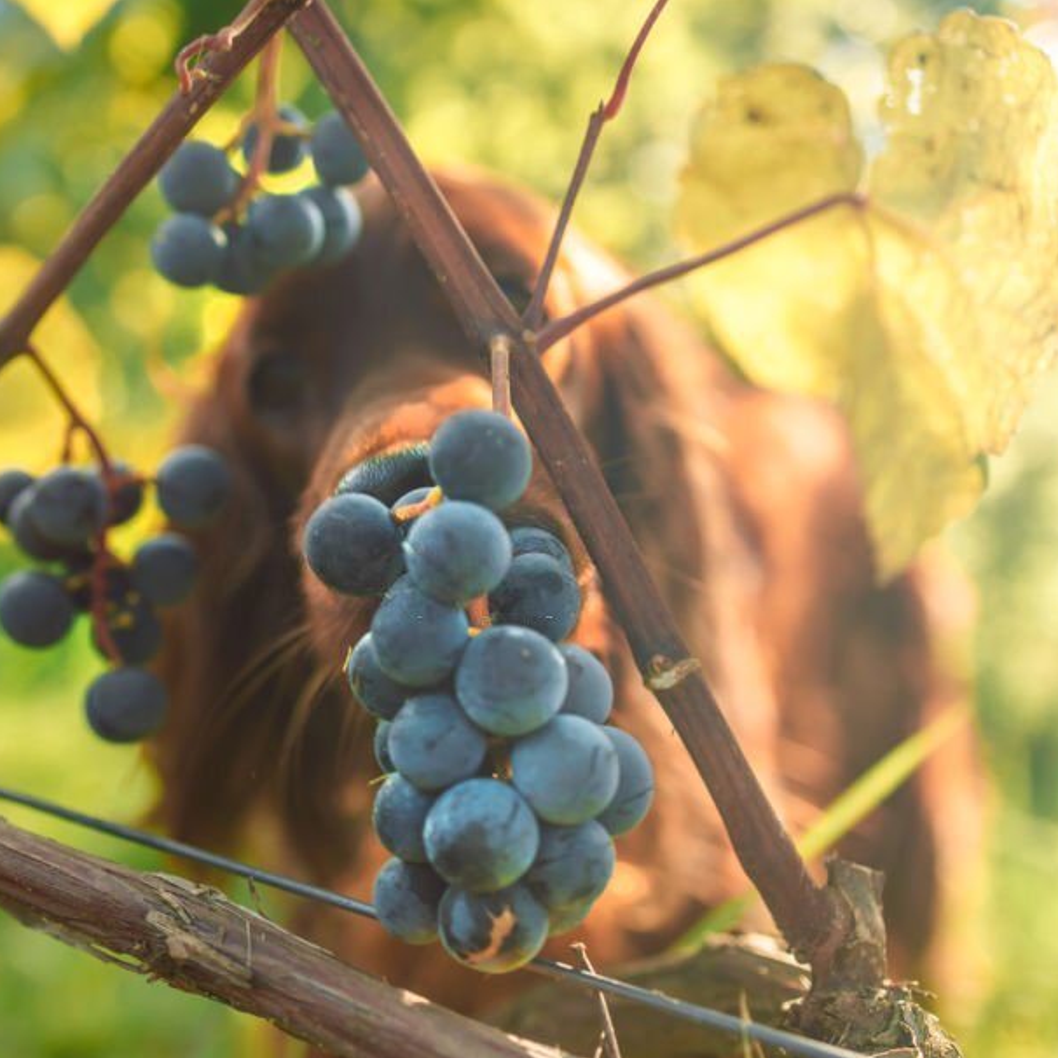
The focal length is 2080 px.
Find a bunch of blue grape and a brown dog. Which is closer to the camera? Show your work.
Bunch of blue grape: pixel (475, 700), depth ≈ 30.8 cm
Brown dog: pixel (692, 524), depth ≈ 62.4 cm
Comparison: 30.8 < 62.4
Closer: bunch of blue grape
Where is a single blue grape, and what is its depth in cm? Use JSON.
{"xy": [480, 835], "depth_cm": 30.4}
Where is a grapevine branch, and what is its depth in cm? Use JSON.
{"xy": [583, 508], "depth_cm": 35.4}
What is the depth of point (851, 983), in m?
0.37
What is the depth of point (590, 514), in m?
0.35
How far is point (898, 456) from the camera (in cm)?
41.9
